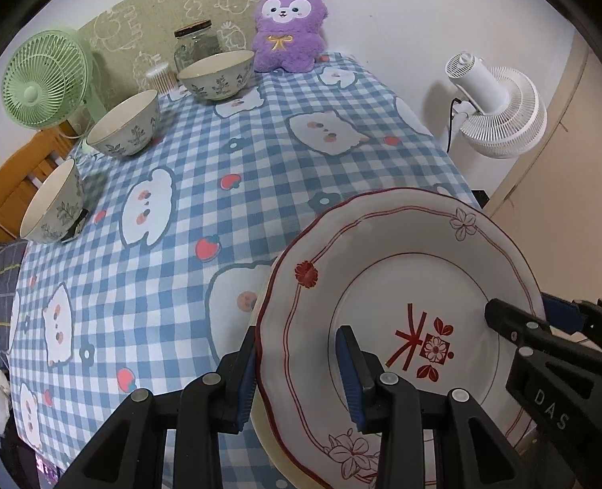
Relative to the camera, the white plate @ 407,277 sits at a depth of 136 mm.
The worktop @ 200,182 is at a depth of 244 mm.
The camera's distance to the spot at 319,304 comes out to 119 mm.
